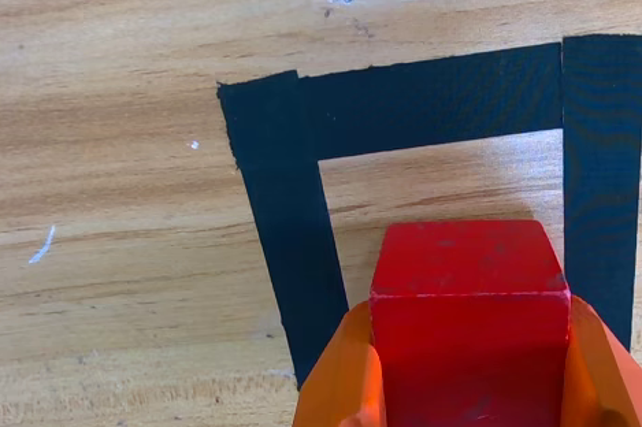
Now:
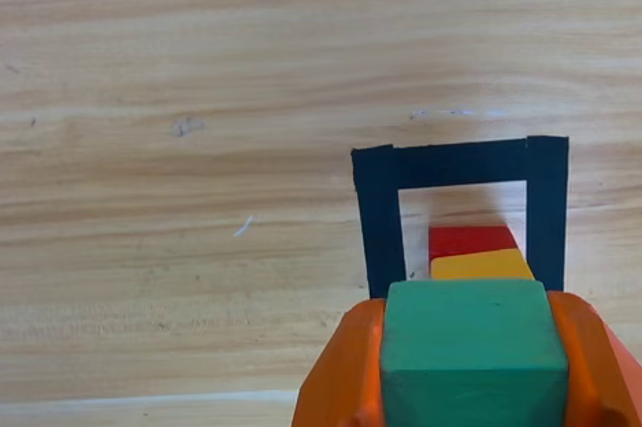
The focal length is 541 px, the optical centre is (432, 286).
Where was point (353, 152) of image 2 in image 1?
[222, 90]
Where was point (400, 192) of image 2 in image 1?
[322, 165]
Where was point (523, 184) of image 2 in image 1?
[558, 135]
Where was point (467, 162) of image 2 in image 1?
[446, 97]
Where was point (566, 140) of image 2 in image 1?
[641, 40]
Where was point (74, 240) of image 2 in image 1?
out of view
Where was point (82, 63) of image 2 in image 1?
out of view
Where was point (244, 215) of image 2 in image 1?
[41, 224]
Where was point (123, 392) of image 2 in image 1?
out of view
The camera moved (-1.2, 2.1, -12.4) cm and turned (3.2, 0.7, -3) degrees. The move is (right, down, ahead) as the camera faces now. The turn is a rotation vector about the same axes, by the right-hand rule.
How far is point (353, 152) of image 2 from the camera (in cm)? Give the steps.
Match in image 1: (222, 90)
Lens distortion: small
Without the rotation = (222, 90) rotated by (-3.2, -0.7, 3) degrees = (228, 112)
Parallax in x = 228 - 353 = -125 px
Pixels from centre = 228 - 432 = -204 px
Depth = (focal length × move right - pixels from centre × move ahead) / parallax = (541 × (-1.2) - (-204) × (-12.4)) / (-125) = (-649.2 - 2529.6) / (-125) = -3178.8 / (-125) = 25.4 cm
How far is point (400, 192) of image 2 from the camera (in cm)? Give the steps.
Match in image 1: (322, 165)
Lens distortion: small
Without the rotation = (322, 165) rotated by (-3.2, -0.7, 3) degrees = (322, 190)
Parallax in x = 322 - 400 = -78 px
Pixels from centre = 322 - 432 = -110 px
Depth = (focal length × move right - pixels from centre × move ahead) / parallax = (541 × (-1.2) - (-110) × (-12.4)) / (-78) = (-649.2 - 1364) / (-78) = -2013.2 / (-78) = 25.8 cm
